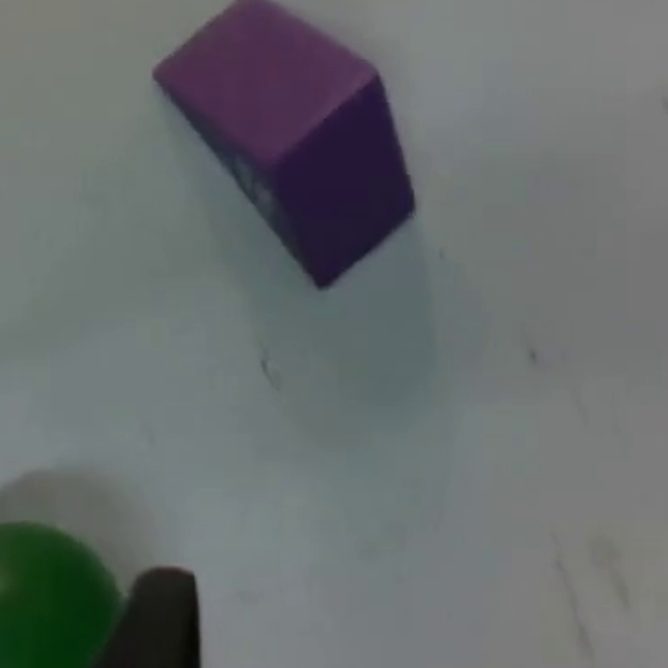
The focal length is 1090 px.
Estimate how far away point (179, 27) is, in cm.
23.2
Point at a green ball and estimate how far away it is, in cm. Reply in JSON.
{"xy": [9, 614], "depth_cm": 19.0}
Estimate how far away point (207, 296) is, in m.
0.23
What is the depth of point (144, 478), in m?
0.23
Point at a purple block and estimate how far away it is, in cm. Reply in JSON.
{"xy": [288, 107], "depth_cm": 20.8}
